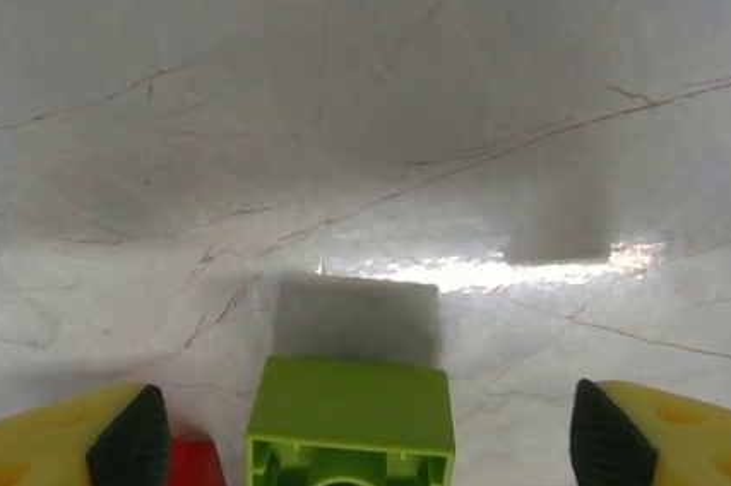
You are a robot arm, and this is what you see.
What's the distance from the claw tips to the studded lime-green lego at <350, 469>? 0.6 in.
